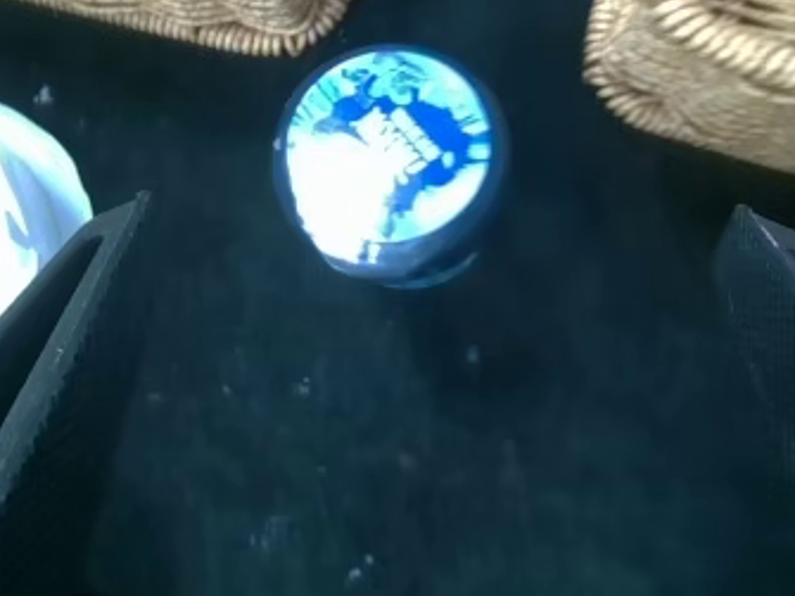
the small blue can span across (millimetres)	44
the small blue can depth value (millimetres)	148
